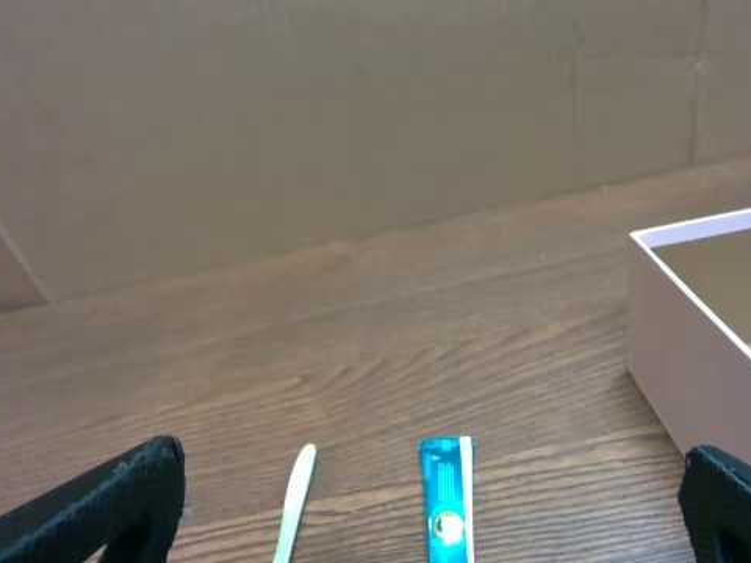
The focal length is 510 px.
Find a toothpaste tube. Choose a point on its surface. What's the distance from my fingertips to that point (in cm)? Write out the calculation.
Where the fingertips would meet: pixel (431, 462), depth ≈ 9.5 cm
Toothpaste tube: pixel (446, 452), depth ≈ 30.0 cm
Forward = object depth - fingertip depth = 30.0 - 9.5 = 20.5 cm
Right of the fingertips ≈ 0.7 cm
Down from the fingertips ≈ 6.7 cm
Straight-line distance = √(forward² + right² + down²) = √(20.5² + 0.7² + 6.7²) = 21.6 cm
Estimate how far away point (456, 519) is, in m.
0.251
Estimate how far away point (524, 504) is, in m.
0.271
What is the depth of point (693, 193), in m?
0.553
